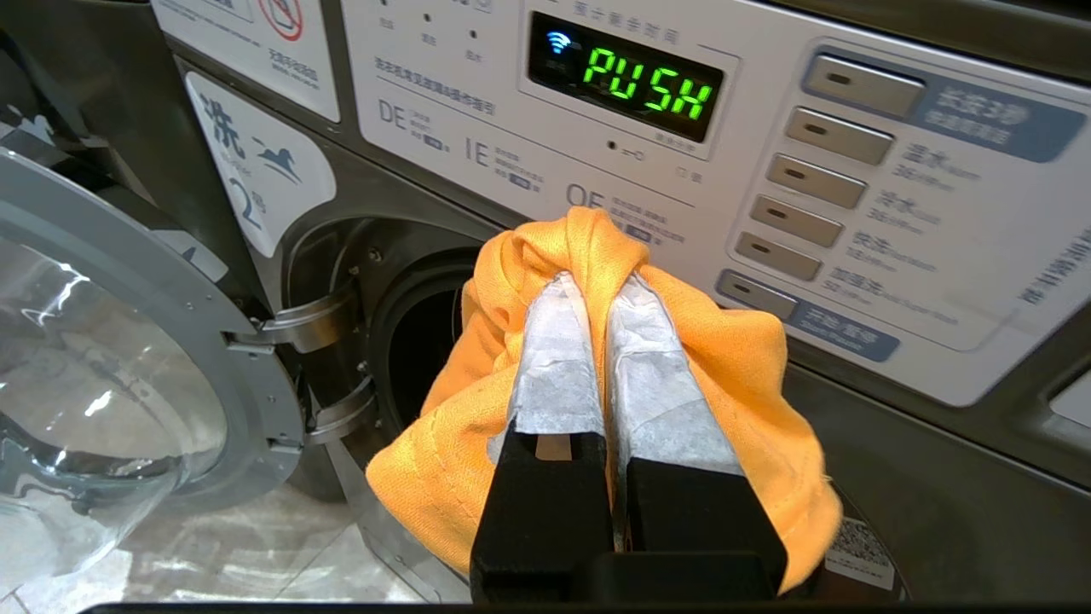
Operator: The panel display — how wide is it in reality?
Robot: 0.9 inches
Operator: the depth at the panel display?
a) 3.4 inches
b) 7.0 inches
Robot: b)
